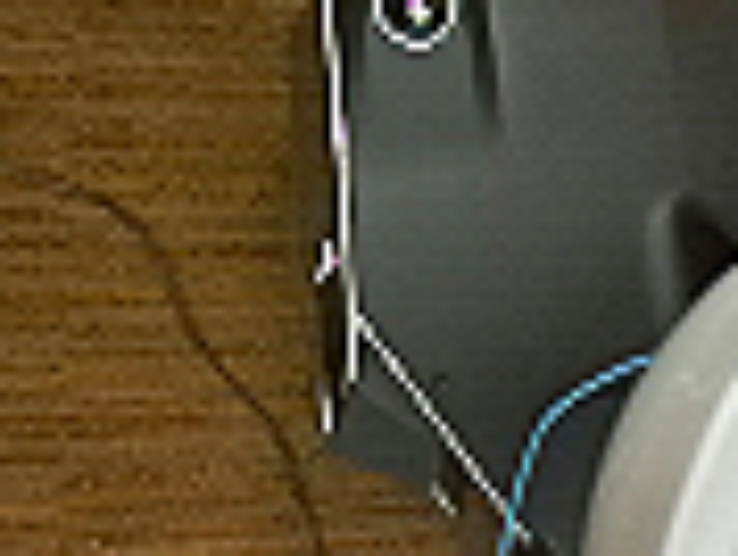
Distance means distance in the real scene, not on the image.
Query: What's the distance between point (x=153, y=510) and point (x=136, y=20)?
Result: around 17.8 inches
Query: Quick one: point (x=534, y=261) or point (x=236, y=29), which is farther out from the camera?
Result: point (x=236, y=29)
Query: Estimate the distance between the camera and point (x=642, y=535).
Result: around 5.4 inches
Query: Please identify which of point (x=136, y=20) and point (x=609, y=53) is nearest the camera.
Result: point (x=609, y=53)
Query: Camera-to-point (x=236, y=87) range?
Result: around 28.7 inches
Query: What depth does the camera see point (x=153, y=510) at?
Result: around 28.2 inches
